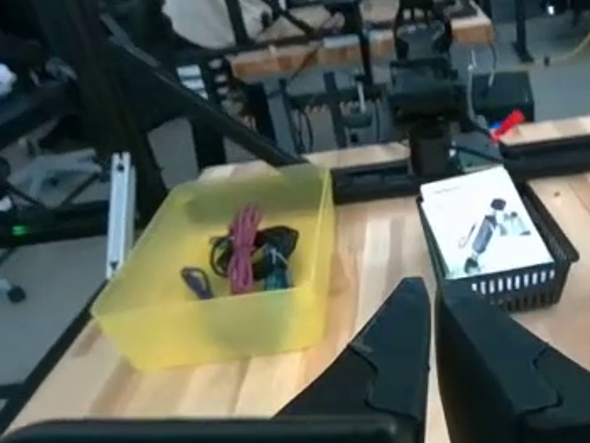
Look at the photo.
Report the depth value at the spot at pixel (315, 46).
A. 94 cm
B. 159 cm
B
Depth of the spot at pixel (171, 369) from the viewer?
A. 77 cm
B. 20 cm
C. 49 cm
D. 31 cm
C
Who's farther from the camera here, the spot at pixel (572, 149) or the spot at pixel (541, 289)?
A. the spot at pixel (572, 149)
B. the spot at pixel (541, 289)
A
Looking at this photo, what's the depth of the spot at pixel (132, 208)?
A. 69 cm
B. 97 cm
A
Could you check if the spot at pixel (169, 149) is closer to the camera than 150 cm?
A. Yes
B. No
B
